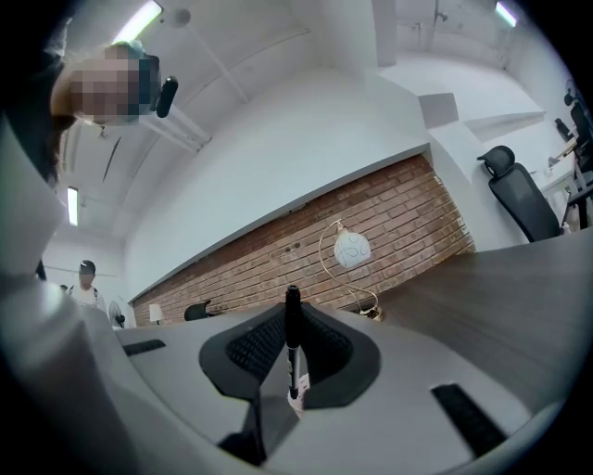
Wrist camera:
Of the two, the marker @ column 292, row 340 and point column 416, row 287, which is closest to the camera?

marker @ column 292, row 340

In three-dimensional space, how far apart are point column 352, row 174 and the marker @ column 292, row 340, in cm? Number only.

83.9

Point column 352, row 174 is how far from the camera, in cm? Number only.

73.7

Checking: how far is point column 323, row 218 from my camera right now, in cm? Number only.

86.5

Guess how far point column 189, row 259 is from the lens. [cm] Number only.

105.6

